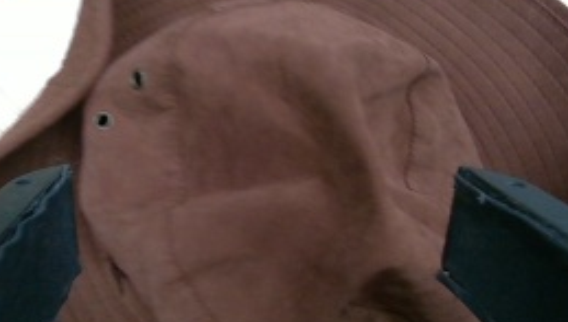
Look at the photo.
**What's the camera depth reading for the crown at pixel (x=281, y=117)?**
16.3 cm

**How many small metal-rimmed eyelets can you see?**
I can see two eyelets.

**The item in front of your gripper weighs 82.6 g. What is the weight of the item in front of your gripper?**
It weighs 82.6 g.

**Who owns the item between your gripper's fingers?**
Can't tell from the photo.

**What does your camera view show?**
It shows a close-up of a soft brown fabric hat with a stitched brim, with a dark blue-green gripper finger at each side.

